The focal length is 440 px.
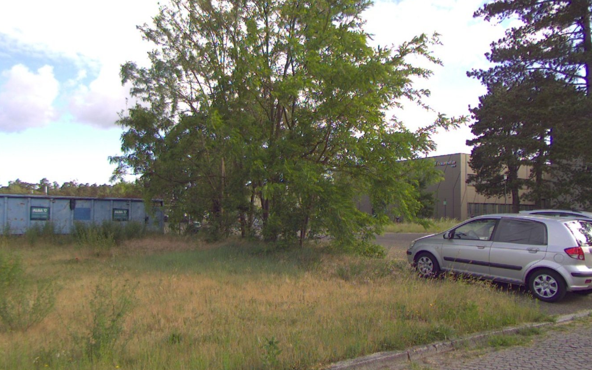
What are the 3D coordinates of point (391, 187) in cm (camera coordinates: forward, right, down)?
(1092, 229, 7)

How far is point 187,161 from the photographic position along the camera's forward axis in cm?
1551

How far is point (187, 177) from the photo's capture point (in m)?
14.6

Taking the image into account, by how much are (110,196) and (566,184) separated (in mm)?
53750

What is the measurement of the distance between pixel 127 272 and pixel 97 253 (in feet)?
10.2

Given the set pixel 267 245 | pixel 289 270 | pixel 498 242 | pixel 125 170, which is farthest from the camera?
pixel 125 170

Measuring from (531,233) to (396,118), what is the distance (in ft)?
22.3

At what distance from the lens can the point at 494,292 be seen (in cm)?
740

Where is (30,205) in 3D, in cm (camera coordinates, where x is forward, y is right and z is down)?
(1531, -980, 73)

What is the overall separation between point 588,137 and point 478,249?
22313mm

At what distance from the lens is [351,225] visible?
1173 centimetres

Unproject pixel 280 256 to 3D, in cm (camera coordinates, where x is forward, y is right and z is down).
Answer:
(1067, -38, 168)

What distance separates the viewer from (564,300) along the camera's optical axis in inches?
319

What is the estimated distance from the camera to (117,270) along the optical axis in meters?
9.12

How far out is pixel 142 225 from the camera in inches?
648

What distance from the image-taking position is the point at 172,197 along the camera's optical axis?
631 inches

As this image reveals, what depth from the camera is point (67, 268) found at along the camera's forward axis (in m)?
9.41

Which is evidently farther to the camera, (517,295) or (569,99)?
(569,99)

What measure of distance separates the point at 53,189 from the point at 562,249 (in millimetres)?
17351

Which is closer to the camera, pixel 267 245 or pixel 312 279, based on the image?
pixel 312 279

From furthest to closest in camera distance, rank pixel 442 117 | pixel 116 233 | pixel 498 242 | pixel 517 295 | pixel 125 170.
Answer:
pixel 116 233 → pixel 125 170 → pixel 442 117 → pixel 498 242 → pixel 517 295

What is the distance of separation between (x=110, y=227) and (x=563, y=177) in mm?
48570

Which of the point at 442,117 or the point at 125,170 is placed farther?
the point at 125,170
